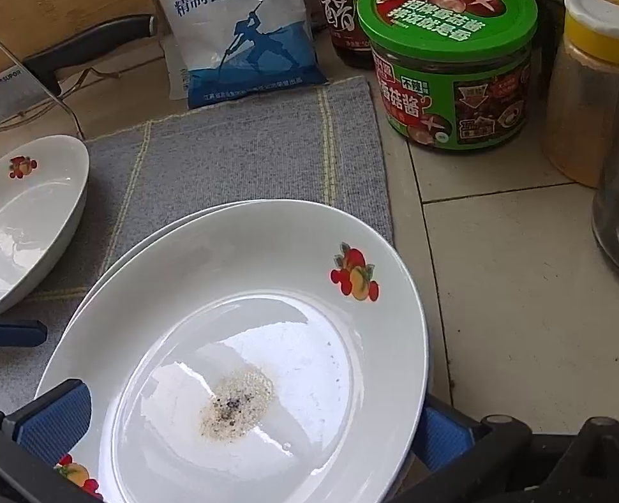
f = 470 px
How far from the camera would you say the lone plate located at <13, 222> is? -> 0.338 m.
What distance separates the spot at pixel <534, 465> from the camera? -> 0.080 m.
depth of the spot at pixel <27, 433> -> 0.086 m.
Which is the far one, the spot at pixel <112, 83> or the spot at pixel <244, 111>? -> The spot at pixel <112, 83>.
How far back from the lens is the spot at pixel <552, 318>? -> 0.198 m.
